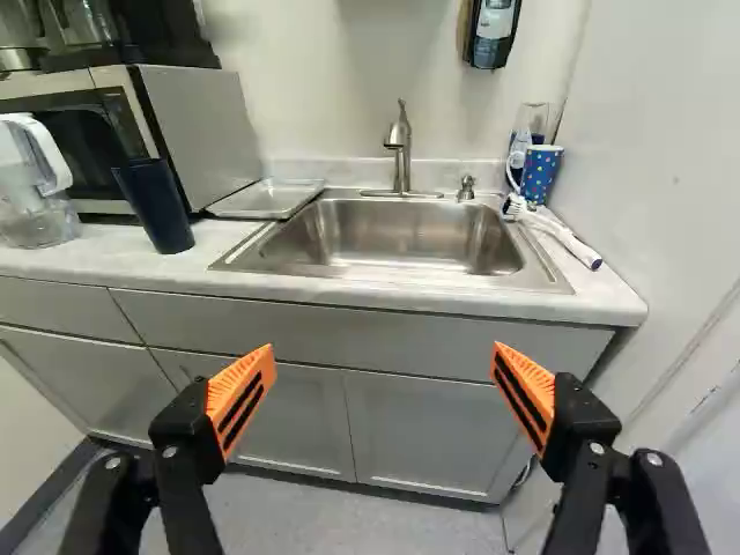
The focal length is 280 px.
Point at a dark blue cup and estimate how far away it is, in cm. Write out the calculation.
Location: (155, 206)
Edges: (137, 215), (179, 194)
Apparent size = sqrt((179 - 137)**2 + (215 - 194)**2) = 47 px
True size ~ 8.3 cm
Distance from the camera = focal length * true size / apparent size = 280 * 8.3 / 47 = 49.4 cm
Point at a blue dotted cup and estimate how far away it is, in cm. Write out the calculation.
Location: (541, 175)
Edges: (523, 171), (555, 177)
Apparent size = sqrt((555 - 523)**2 + (177 - 171)**2) = 33 px
True size ~ 8.0 cm
Distance from the camera = focal length * true size / apparent size = 280 * 8.0 / 33 = 67.9 cm
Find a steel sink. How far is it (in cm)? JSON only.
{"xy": [386, 237], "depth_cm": 88.6}
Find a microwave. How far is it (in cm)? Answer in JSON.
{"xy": [184, 117], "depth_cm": 61.3}
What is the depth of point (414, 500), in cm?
90.7
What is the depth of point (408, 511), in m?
0.88
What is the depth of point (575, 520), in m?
0.08
